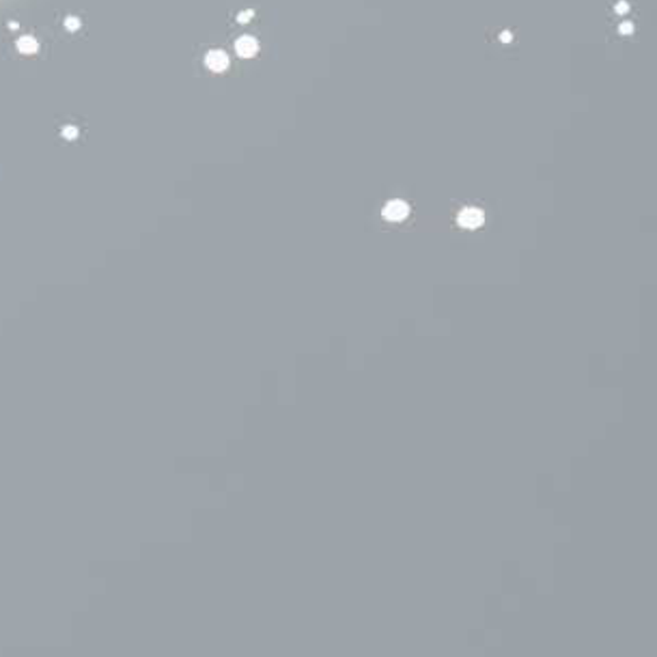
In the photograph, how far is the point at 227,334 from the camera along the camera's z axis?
4711 millimetres

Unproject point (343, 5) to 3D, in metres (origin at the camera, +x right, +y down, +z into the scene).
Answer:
(0.19, -4.08, 8.32)

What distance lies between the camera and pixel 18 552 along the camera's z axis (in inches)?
159

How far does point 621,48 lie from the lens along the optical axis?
5.84 meters

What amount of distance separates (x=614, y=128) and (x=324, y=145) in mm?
2514

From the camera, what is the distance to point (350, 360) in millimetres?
4240

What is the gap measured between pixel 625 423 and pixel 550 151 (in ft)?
8.24

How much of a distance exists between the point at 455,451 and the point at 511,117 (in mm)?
3231

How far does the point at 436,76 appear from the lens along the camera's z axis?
6404 mm

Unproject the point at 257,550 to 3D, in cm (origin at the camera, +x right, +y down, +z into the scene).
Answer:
(-30, 104, 361)

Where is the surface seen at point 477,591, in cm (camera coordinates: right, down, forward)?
(67, 112, 311)

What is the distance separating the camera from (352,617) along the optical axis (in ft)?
10.6

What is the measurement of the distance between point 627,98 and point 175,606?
15.7 feet

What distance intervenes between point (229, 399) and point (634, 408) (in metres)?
2.31

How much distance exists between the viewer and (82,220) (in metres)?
6.26

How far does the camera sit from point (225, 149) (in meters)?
6.48

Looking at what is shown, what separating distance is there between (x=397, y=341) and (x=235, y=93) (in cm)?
422

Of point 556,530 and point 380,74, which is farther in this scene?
point 380,74

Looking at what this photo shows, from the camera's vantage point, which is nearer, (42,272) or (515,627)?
(515,627)

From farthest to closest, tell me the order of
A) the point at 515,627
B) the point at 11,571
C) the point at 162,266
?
the point at 162,266, the point at 11,571, the point at 515,627

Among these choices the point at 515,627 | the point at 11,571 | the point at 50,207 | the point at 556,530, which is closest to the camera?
the point at 515,627

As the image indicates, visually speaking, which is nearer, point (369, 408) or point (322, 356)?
point (369, 408)

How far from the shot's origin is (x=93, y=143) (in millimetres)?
7302
